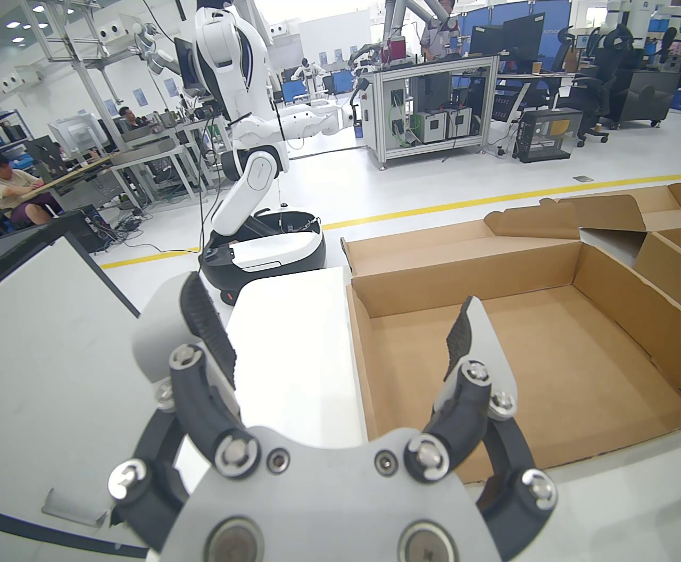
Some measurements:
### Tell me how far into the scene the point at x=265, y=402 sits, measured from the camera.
0.301 m

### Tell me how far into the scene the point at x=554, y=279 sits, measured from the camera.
0.336 m

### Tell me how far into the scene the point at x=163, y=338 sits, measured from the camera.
0.086 m

